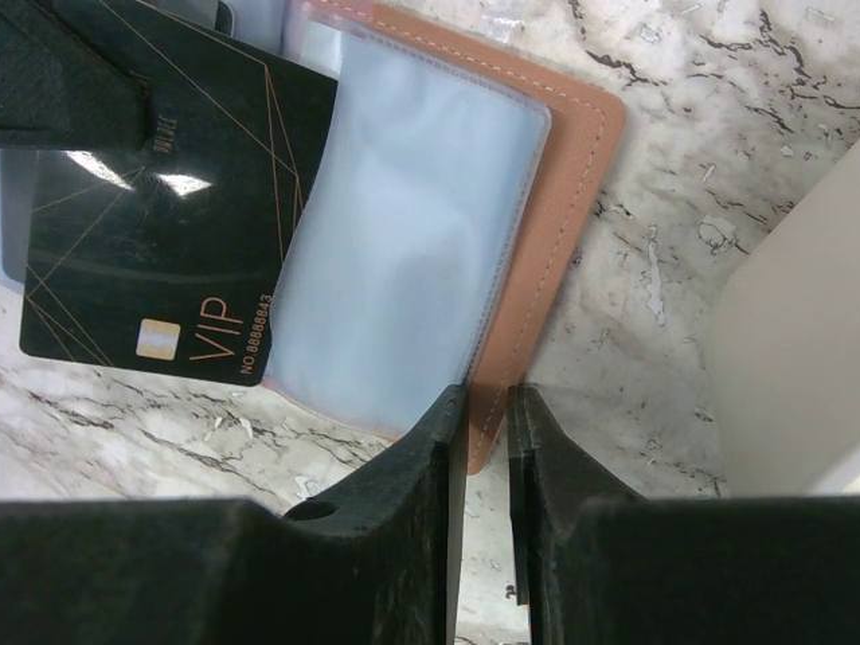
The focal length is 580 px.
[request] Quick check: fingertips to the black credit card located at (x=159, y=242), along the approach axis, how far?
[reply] About 19 mm.
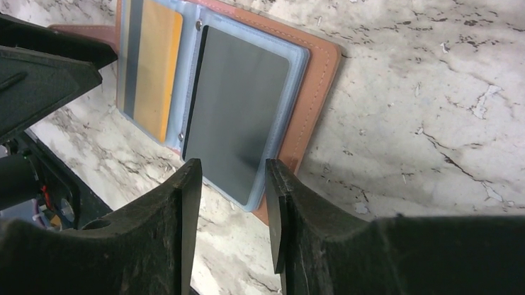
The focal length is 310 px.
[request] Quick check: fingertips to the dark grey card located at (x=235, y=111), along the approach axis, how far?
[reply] About 26 mm.
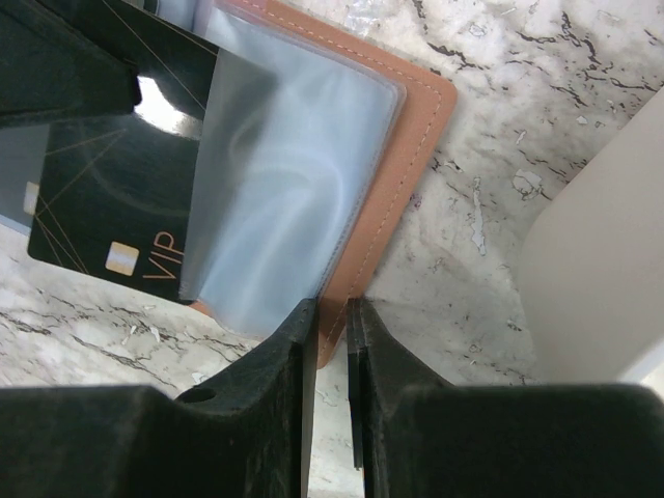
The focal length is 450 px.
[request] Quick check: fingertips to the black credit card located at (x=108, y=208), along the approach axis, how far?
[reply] About 19 mm.
